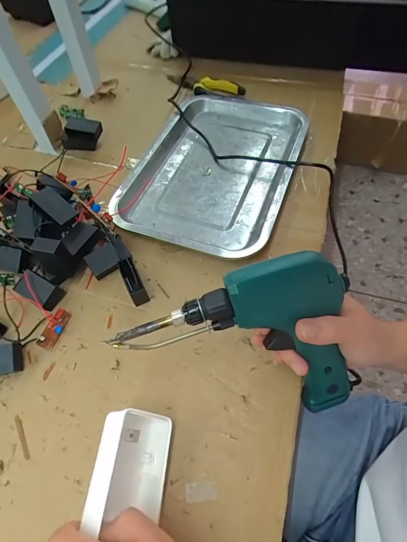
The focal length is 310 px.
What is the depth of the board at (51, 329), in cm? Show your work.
Edges: (65, 310), (42, 348)
True size: about 4.7 cm
Size in the image = sqrt((65 - 42)^2 + (348 - 310)^2) = 44 px
Distance from the camera = focal length * true size / size in the image = 310 * 4.7 / 44 = 33.1 cm
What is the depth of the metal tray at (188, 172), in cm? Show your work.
Edges: (236, 99), (180, 246)
True size: about 22.4 cm
Size in the image = sqrt((236 - 180)^2 + (246 - 99)^2) = 157 px
Distance from the camera = focal length * true size / size in the image = 310 * 22.4 / 157 = 44.2 cm
